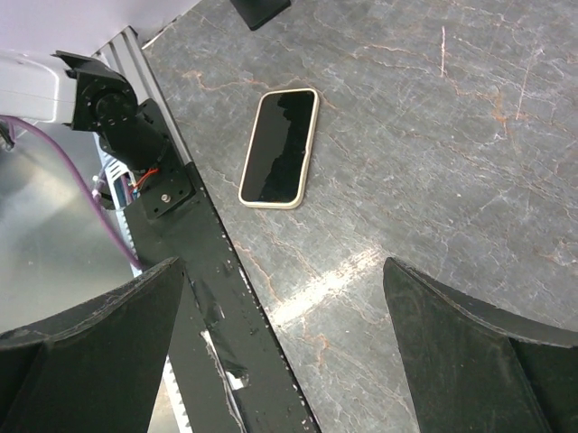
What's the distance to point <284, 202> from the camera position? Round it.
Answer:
38 centimetres
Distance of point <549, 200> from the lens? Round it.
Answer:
30 centimetres
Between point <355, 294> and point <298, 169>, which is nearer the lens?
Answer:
point <355, 294>
